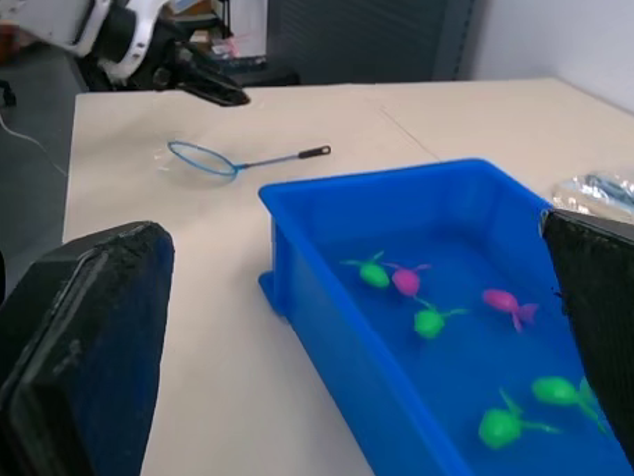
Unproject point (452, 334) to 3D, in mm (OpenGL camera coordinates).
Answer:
(88, -62, -352)

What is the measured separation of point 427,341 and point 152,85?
1.045ft

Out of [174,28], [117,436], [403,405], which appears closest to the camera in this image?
[117,436]

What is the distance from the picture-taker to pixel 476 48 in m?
1.054

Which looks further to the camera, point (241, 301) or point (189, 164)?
point (189, 164)

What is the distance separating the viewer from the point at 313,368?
13.16 inches

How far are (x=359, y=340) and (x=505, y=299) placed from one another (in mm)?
162

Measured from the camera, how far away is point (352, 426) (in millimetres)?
294

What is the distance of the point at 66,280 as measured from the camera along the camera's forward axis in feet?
0.226

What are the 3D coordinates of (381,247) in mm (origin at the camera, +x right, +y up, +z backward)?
(46, -6, -386)

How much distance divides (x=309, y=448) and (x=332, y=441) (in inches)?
0.52

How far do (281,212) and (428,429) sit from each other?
158 mm

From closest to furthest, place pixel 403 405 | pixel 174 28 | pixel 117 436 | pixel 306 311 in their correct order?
pixel 117 436
pixel 403 405
pixel 306 311
pixel 174 28

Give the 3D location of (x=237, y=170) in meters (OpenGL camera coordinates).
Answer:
(-0.079, 0.067, -0.543)

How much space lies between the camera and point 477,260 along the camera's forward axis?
41.8 cm

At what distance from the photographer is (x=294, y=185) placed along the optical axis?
34.8 centimetres

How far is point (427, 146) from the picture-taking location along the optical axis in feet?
2.052

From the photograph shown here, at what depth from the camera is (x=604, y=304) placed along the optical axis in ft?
0.259

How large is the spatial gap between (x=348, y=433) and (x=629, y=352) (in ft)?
0.792

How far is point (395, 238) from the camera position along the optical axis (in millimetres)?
388

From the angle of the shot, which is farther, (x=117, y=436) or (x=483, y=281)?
(x=483, y=281)

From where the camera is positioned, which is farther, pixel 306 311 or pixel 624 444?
pixel 306 311
